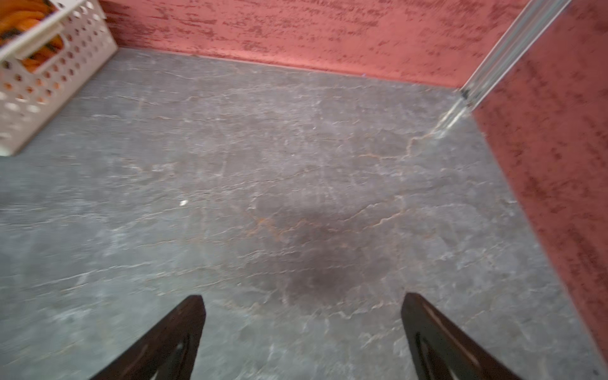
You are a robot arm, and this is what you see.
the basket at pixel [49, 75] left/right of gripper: Left
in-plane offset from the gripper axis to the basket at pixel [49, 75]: Left by 32.9 cm, up by 8.6 cm
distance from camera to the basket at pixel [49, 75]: 27.6 cm
